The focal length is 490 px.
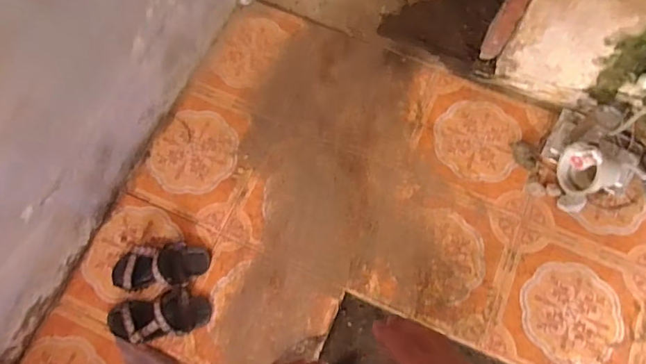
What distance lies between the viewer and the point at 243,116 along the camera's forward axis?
1.570 metres

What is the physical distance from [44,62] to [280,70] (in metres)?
0.798

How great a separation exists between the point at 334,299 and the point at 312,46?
2.819 ft

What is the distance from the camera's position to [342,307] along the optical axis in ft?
4.547

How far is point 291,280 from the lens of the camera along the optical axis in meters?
1.383

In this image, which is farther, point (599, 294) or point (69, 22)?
point (599, 294)

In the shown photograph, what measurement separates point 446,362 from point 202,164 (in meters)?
1.190

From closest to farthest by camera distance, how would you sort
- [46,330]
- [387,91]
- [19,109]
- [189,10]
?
[19,109] → [46,330] → [189,10] → [387,91]

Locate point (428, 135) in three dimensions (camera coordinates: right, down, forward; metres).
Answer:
(0.337, -0.148, 1.555)

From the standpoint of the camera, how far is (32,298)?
121.9 cm

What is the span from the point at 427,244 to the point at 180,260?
0.710 m

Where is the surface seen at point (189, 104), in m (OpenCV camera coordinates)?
(-0.426, -0.248, 1.555)

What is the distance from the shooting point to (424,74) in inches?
64.27

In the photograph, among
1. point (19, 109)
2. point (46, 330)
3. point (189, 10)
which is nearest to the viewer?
point (19, 109)

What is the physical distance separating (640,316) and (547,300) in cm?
26.2

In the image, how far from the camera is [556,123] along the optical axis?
156.4 centimetres

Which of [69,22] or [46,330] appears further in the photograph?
[46,330]

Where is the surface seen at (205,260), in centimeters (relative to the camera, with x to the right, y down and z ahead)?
(-33.8, 22.6, 139.4)

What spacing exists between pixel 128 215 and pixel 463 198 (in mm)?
1008

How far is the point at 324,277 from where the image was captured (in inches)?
54.09

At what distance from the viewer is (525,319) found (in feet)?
4.461

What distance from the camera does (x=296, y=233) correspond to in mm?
1436

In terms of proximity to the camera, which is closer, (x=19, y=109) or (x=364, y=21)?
(x=19, y=109)
